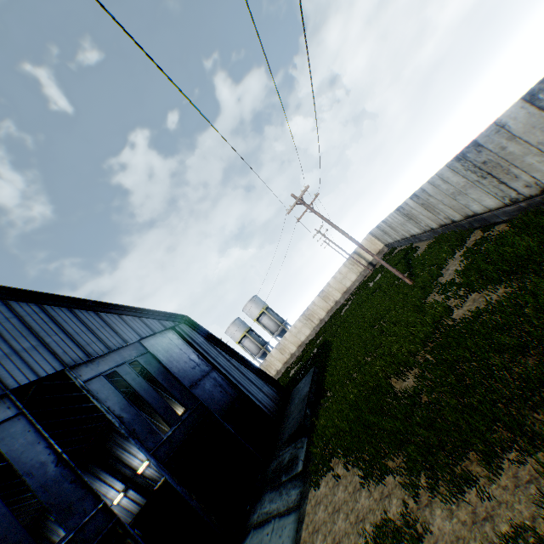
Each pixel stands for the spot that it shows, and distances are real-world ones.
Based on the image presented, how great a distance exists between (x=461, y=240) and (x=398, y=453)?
1232cm

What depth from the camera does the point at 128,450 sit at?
25.5 meters

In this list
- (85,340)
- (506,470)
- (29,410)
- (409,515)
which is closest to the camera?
(506,470)

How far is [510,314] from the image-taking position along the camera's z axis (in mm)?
7543

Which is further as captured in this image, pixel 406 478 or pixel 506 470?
pixel 406 478

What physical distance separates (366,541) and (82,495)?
9175mm

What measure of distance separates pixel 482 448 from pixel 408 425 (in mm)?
2880

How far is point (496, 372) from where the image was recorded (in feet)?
21.0

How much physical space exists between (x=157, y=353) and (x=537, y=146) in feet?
64.9

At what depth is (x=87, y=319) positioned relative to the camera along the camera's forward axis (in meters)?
16.1

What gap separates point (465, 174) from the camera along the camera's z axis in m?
11.2

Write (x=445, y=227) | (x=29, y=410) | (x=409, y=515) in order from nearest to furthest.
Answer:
(x=409, y=515), (x=445, y=227), (x=29, y=410)

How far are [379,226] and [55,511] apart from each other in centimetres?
3178

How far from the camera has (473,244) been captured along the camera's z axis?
44.7 feet

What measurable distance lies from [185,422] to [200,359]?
5.67 metres

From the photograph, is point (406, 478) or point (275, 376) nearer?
point (406, 478)

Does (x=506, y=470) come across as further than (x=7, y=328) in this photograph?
No

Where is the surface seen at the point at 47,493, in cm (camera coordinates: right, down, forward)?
(-718, 707, 869)

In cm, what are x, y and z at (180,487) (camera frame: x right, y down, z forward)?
(-382, 900, 1136)

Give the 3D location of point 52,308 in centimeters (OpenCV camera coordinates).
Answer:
(-1214, 204, 1502)

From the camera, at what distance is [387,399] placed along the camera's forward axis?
9.43 metres

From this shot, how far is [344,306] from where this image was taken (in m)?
36.4

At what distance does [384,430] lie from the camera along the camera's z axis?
8.67m
